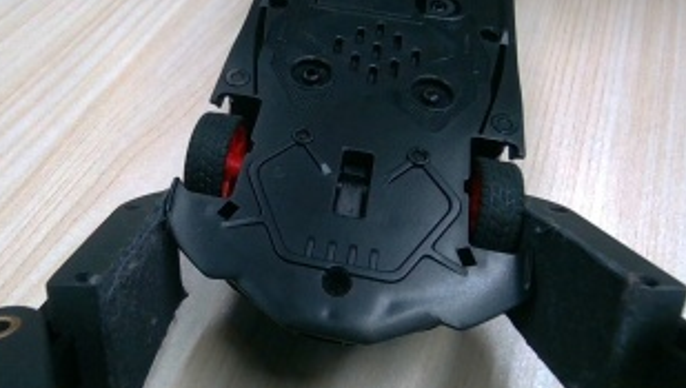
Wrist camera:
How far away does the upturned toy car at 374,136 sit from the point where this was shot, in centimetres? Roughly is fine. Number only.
9
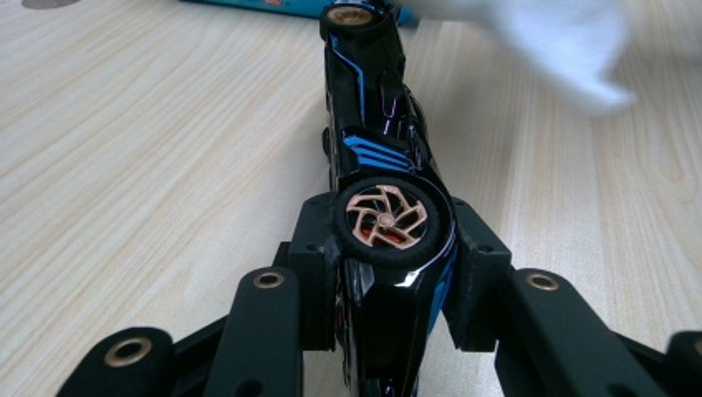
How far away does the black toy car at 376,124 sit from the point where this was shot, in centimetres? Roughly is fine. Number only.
10
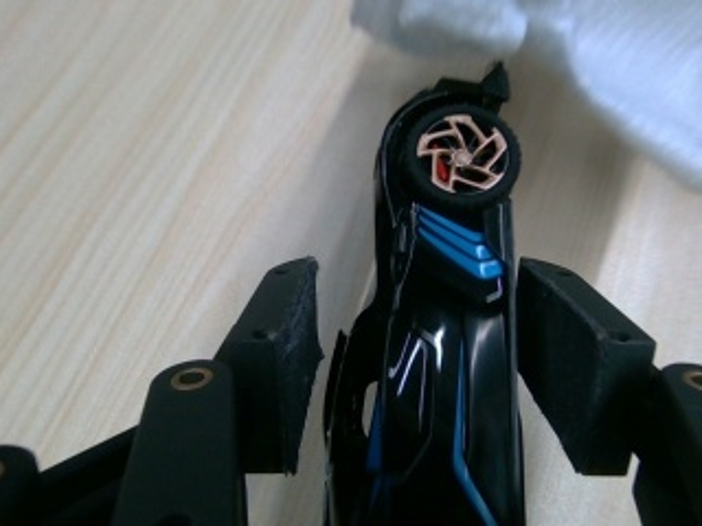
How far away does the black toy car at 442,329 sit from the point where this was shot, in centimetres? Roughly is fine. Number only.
8
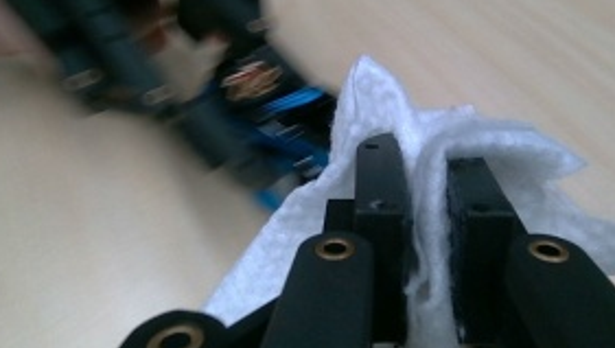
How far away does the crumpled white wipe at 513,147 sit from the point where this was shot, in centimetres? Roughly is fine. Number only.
9
